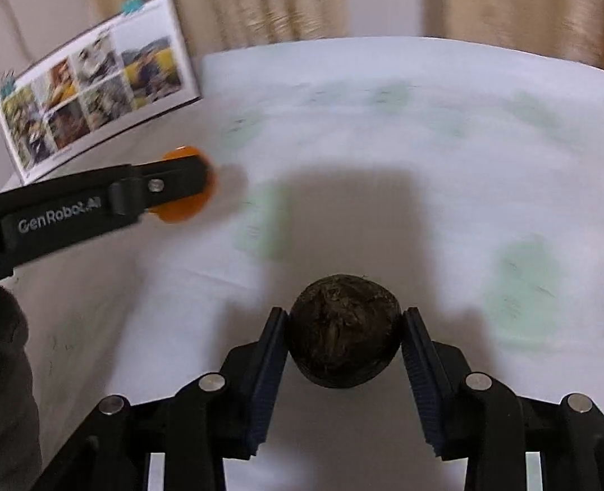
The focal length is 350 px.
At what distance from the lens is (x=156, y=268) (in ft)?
0.678

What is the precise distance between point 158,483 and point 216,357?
71 mm

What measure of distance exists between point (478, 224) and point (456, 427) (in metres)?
0.135

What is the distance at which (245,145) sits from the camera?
0.277m

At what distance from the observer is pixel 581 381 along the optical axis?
0.341 feet

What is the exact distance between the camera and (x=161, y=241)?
8.75 inches

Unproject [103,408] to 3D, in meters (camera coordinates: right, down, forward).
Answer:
(-0.051, 0.040, 0.069)

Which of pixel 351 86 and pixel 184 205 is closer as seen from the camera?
pixel 184 205

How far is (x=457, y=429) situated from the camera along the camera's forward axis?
0.064 metres

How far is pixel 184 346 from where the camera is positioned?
166 mm

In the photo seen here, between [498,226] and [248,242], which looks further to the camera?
[248,242]

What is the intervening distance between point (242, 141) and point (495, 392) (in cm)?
26.5

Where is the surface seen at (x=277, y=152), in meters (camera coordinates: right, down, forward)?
(-0.020, -0.071, 0.258)

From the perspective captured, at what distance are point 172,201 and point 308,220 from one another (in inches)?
3.27

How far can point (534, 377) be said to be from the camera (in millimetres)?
114

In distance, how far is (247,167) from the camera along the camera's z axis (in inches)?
10.01

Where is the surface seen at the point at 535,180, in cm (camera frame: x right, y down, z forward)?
(14.9, -4.1, 18.2)

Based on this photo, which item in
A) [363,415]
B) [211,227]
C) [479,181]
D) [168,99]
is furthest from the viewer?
[168,99]

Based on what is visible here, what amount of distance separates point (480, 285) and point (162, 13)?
0.417 m

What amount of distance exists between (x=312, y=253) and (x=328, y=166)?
0.077 m

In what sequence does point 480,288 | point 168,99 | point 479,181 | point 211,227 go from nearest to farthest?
point 480,288 → point 479,181 → point 211,227 → point 168,99

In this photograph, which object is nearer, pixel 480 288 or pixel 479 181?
pixel 480 288

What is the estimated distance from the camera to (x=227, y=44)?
58.5 cm
